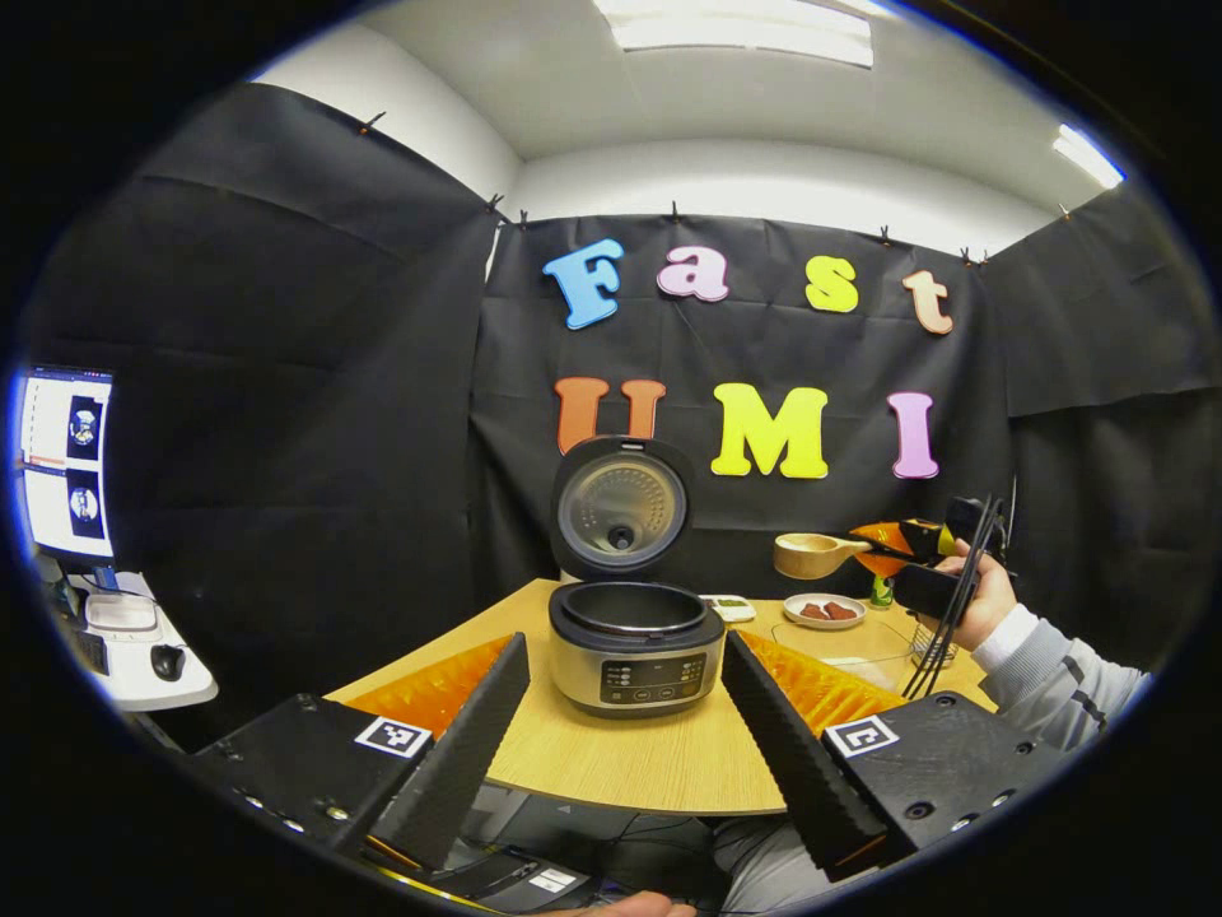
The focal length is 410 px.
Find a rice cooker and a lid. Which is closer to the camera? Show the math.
Rice cooker: pixel (638, 632), depth ≈ 41.6 cm
Lid: pixel (621, 473), depth ≈ 59.4 cm
Compare the depths: 41.6 < 59.4
Answer: rice cooker
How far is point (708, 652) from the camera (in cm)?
41.9
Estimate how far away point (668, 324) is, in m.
1.131
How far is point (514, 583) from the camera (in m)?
1.124
